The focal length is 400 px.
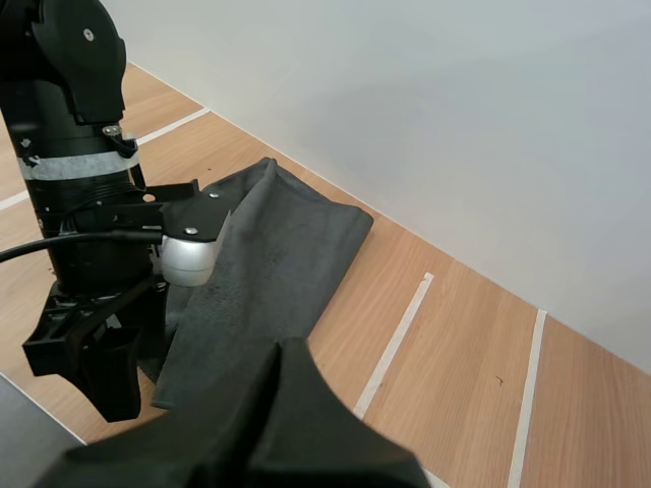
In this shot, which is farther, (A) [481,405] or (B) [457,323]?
(B) [457,323]

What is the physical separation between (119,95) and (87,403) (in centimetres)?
25.4

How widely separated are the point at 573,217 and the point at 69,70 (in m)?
0.501

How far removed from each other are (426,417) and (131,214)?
341mm

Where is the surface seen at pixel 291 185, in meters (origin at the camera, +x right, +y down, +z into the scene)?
(-0.056, -0.091, 0.576)

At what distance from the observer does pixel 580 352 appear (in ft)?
1.721

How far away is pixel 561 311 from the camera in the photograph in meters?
0.544

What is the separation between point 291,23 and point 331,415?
0.538m

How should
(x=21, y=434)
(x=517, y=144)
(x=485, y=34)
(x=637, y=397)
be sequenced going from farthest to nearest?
(x=637, y=397) > (x=517, y=144) > (x=485, y=34) > (x=21, y=434)

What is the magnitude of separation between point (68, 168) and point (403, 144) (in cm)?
39.8

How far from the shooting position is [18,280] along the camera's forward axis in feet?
1.248

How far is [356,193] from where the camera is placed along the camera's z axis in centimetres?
60.7

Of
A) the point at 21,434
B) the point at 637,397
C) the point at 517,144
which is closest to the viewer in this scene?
the point at 21,434

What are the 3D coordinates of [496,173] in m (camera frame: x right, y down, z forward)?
(0.204, -0.091, 0.481)

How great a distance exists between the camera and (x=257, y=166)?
0.584 m

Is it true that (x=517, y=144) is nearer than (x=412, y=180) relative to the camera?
Yes

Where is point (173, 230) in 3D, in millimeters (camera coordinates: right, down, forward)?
(-85, -9, 213)

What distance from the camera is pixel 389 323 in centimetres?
47.0

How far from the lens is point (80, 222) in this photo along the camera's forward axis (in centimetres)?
22.9

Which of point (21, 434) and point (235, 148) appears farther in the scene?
point (235, 148)

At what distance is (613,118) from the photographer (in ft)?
1.276

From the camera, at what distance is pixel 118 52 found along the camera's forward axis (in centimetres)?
23.1

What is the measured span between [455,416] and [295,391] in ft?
1.291
